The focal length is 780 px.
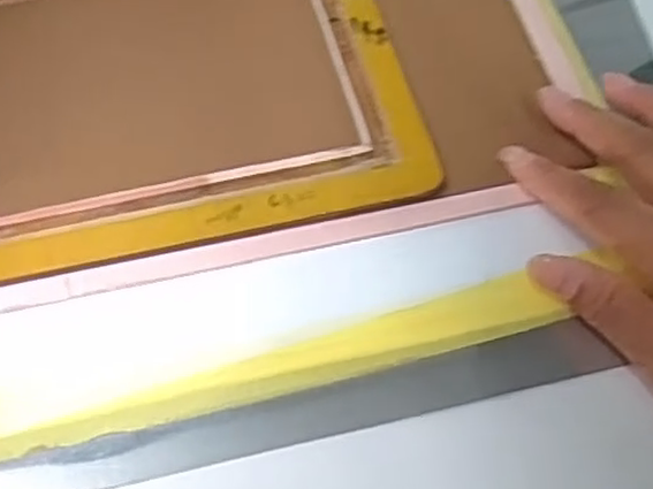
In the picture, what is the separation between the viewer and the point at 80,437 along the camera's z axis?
0.272 m

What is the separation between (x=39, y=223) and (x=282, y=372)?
11.5 centimetres

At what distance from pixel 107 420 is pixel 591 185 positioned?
0.679 ft

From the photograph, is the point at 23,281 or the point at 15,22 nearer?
the point at 23,281

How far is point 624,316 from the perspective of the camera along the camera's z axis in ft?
1.009

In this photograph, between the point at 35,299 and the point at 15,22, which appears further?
the point at 15,22

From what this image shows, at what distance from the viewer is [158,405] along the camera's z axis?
28.0cm

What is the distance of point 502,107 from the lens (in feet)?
1.202

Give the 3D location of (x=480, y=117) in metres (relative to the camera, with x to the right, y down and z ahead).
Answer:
(0.064, -0.055, 0.364)

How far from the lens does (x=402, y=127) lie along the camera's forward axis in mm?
347

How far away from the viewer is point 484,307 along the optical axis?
32.4 centimetres

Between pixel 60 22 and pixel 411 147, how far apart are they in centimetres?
16.7

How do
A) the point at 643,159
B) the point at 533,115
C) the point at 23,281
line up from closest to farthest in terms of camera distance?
the point at 23,281 → the point at 643,159 → the point at 533,115

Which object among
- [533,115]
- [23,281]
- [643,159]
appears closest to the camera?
[23,281]

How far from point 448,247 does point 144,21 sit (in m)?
0.174

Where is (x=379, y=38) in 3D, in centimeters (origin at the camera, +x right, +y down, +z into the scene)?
(2.1, -9.2, 36.5)

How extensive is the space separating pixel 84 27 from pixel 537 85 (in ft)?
0.673

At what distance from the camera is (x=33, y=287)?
0.966ft

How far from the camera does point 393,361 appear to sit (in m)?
0.310

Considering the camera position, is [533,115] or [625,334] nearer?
[625,334]

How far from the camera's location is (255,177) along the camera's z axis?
328mm

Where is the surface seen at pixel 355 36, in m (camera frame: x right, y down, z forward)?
(0.011, -0.093, 0.364)
